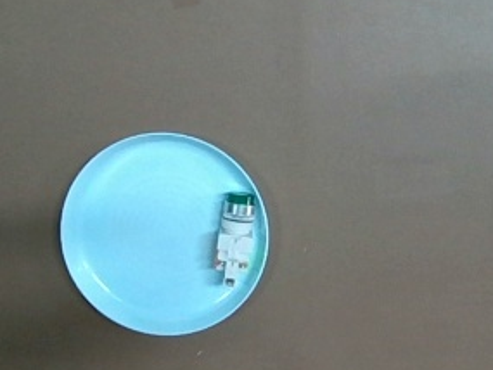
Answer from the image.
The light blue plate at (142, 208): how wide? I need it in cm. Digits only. 18
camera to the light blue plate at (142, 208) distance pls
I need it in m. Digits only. 0.60
